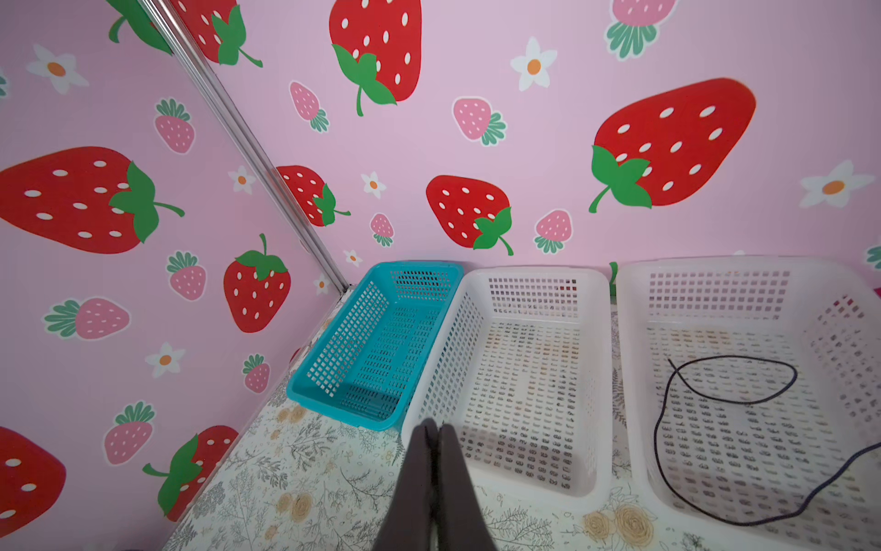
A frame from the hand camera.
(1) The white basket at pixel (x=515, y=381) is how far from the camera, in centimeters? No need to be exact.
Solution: About 54 cm.
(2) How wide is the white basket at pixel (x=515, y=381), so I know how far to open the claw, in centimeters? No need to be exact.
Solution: About 27 cm.
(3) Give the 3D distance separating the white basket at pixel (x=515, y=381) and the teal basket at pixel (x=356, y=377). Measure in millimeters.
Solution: About 344 mm.
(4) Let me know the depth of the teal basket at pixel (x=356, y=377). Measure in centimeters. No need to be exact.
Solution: About 68 cm.
